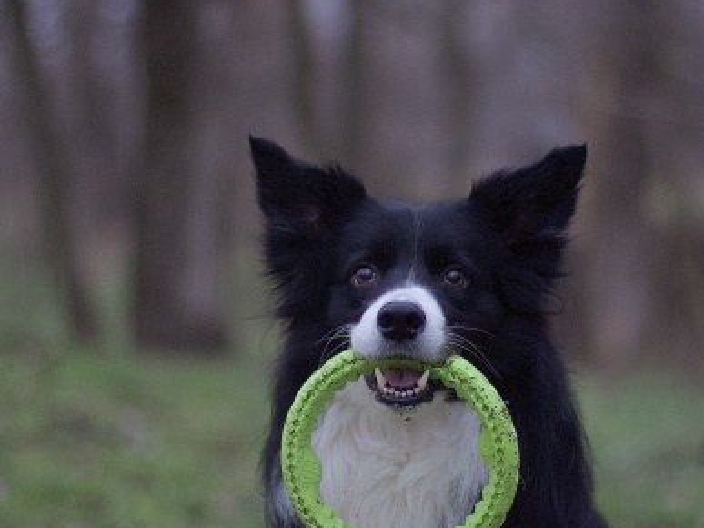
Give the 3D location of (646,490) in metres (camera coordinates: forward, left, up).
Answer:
(9.09, -2.32, -1.78)

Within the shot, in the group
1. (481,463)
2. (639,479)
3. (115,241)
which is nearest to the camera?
(481,463)

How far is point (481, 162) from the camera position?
102 ft

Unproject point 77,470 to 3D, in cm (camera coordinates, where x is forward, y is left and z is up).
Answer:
(820, 190, -143)

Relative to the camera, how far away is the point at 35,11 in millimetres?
18012

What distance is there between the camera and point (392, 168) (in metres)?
27.8

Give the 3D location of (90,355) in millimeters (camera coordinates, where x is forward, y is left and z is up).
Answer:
(12060, 2652, -935)

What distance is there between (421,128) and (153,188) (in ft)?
69.0

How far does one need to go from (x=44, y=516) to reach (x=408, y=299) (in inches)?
170

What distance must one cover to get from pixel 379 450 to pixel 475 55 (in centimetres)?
2322

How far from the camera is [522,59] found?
26908mm

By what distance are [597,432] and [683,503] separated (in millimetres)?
2898

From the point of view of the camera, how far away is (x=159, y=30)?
13960 mm

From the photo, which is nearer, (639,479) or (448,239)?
(448,239)

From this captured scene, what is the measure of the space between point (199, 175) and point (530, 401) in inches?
411

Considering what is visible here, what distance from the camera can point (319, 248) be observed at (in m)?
4.32

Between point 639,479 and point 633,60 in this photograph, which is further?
point 633,60

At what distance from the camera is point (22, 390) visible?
33.0 ft

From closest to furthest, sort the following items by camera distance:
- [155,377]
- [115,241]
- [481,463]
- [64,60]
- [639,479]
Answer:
[481,463], [639,479], [155,377], [64,60], [115,241]

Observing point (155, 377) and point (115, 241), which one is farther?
point (115, 241)

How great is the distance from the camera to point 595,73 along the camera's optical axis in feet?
56.7

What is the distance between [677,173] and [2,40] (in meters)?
10.6

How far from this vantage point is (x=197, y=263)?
14.1 meters
